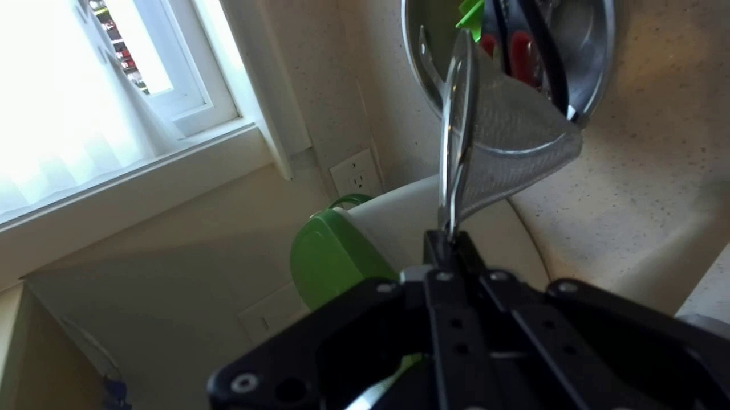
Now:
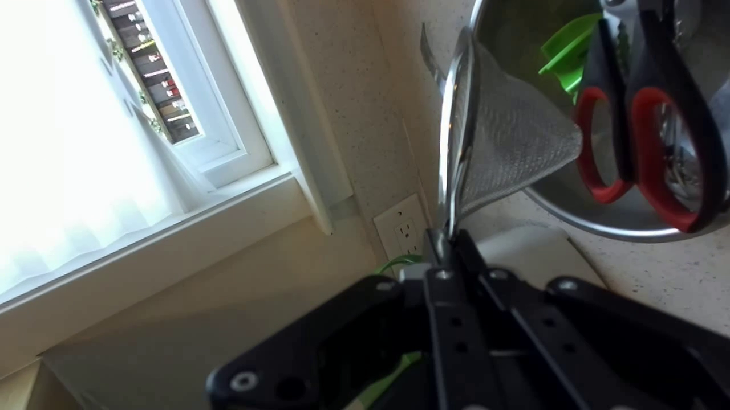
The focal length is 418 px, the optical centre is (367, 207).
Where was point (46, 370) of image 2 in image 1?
[29, 293]
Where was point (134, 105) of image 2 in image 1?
[108, 52]
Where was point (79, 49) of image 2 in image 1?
out of view
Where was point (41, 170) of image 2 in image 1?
[19, 110]
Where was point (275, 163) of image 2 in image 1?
[239, 116]
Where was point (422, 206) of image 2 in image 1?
[374, 160]
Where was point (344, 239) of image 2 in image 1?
[303, 187]
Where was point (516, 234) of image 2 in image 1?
hidden
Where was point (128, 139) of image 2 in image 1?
[102, 85]
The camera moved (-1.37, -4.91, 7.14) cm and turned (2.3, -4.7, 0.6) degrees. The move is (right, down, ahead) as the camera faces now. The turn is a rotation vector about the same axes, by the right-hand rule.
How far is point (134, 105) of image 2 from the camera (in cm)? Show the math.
Match in image 1: (108, 52)
Lens distortion: small
Without the rotation = (108, 52) rotated by (-2.3, 4.7, -0.6) degrees = (155, 80)
Disparity in y = 80 - 105 = -25 px
Pixels from centre = 80 - 207 = -127 px
Depth = (focal length * move down - pixels from centre * move ahead) / disparity = (418 * (-4.91) - (-127) * 7.14) / (-25) = (-2052.38 - (-906.78)) / (-25) = -1145.6 / (-25) = 45.8 cm
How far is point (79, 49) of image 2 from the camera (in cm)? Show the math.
Match in image 1: out of view, so can't triangulate
Estimated depth ≈ 43.7 cm
